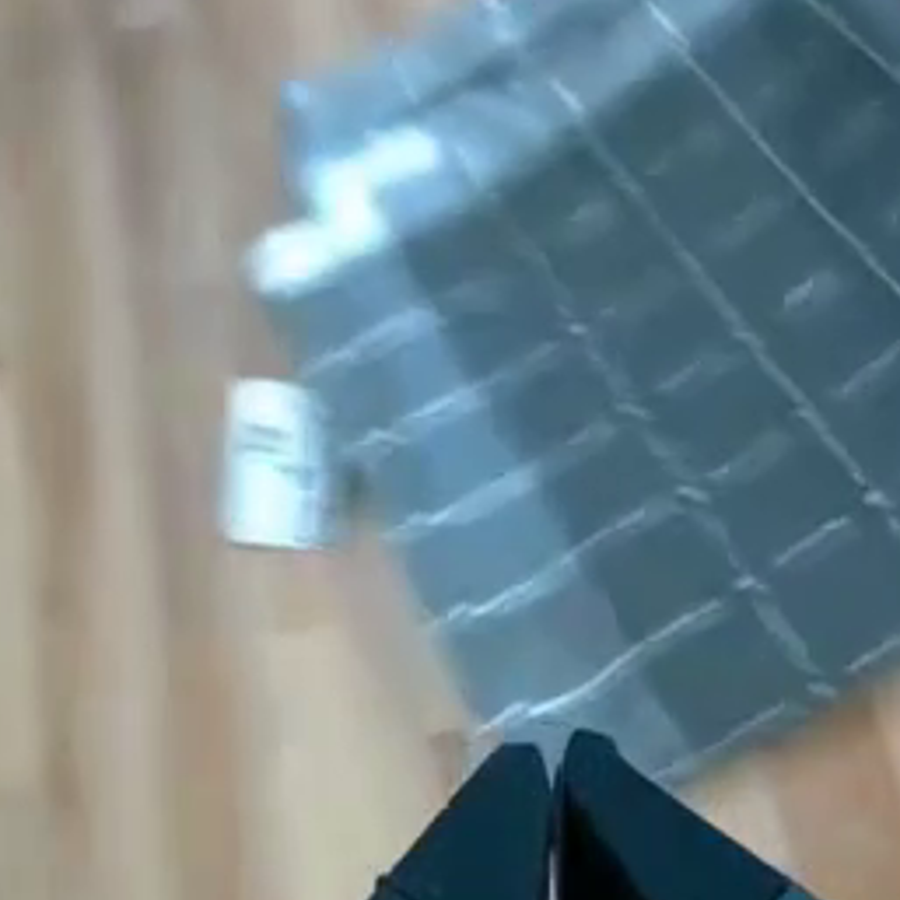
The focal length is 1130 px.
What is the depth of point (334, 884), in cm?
31.9
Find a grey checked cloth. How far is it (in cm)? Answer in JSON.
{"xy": [695, 285], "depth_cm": 32.5}
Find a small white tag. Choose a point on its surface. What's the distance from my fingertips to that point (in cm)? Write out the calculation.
Where the fingertips would meet: pixel (561, 792), depth ~ 10.9 cm
Small white tag: pixel (274, 439), depth ~ 36.6 cm
Ahead = object depth - fingertip depth = 36.6 - 10.9 = 25.7 cm
Right of the fingertips ~ -6.8 cm
Down from the fingertips ~ -7.0 cm
Straight-line distance = sqrt(ahead**2 + right**2 + down**2) = sqrt(25.7**2 + (-6.8)**2 + (-7.0)**2) = 27.5 cm
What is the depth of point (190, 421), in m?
0.381
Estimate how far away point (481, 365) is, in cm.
34.4
